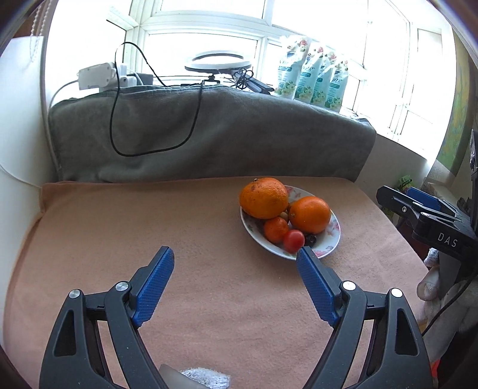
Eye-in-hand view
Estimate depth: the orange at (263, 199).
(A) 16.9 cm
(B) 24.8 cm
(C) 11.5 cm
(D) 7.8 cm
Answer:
B
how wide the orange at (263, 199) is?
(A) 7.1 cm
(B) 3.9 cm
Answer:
A
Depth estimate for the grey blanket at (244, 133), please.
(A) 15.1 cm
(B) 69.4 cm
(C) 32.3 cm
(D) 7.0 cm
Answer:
C
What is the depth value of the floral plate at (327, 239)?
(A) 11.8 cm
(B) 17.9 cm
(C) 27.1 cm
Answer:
C
